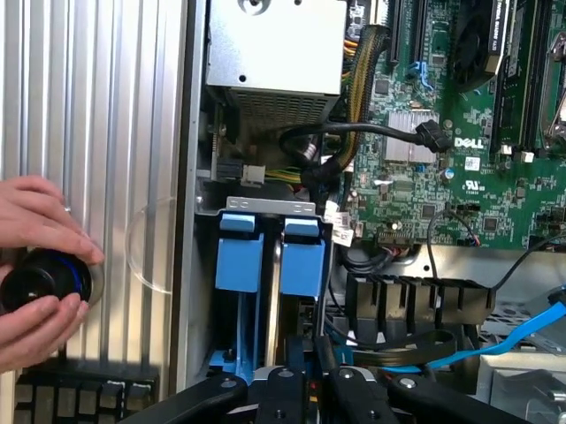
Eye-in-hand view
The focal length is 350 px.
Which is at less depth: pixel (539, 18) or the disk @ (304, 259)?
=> disk @ (304, 259)
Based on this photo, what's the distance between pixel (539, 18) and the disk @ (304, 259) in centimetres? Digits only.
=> 30.5
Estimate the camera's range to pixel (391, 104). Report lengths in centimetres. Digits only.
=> 30.7
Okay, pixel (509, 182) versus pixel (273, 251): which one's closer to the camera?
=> pixel (273, 251)
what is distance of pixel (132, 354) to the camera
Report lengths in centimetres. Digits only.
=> 34.3
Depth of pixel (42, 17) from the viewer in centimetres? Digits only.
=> 32.2
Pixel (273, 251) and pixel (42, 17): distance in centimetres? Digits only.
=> 33.0
